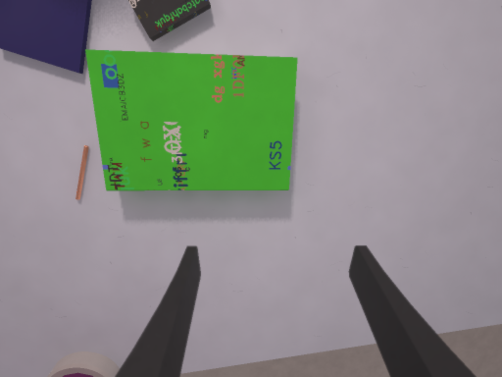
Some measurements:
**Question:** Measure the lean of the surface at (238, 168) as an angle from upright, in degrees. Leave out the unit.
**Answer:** 90

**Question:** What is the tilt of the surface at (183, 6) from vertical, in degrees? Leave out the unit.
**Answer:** 90

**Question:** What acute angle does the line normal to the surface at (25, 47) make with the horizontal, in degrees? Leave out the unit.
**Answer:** 90

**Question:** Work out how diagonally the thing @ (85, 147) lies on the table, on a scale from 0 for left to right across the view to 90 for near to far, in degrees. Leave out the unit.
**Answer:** 72

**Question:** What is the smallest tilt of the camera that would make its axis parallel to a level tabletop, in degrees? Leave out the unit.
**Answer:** 73

